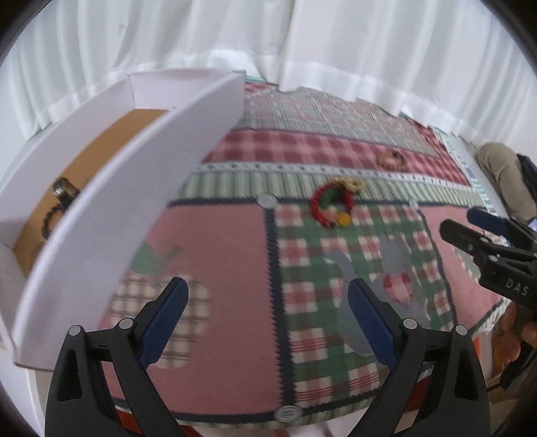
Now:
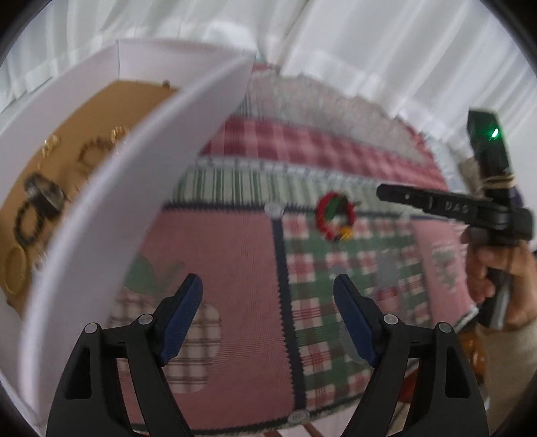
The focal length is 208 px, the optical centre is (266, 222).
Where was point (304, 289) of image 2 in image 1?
[296, 272]
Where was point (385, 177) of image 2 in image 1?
[389, 169]
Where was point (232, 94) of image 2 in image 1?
[227, 108]
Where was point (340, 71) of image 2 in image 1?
[336, 78]
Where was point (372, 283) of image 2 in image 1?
[376, 268]
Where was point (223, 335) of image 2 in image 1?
[211, 315]
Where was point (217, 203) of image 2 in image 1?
[215, 198]
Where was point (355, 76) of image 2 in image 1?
[351, 80]
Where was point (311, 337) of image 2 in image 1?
[304, 322]
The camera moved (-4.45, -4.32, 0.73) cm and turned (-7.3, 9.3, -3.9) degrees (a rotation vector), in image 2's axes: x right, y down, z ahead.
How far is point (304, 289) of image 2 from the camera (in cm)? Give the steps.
Same point in image 1: (296, 272)
Lens distortion: small
Corrected for the turn = (296, 272) rotated by (7.3, -9.3, 3.9) degrees = (259, 245)
Shift in x = 259 − 304 = -45 px
Pixels from centre = 259 − 266 = -7 px
Depth = (focal length × move right − pixels from centre × move ahead) / shift = (208 × (-4.45) − (-7) × 0.73) / (-45) = (-925.6 − (-5.11)) / (-45) = -920.49 / (-45) = 20.5 cm
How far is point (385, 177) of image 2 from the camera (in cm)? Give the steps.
Same point in image 1: (389, 169)
Lens distortion: too large to triangulate
Depth ≈ 33.4 cm
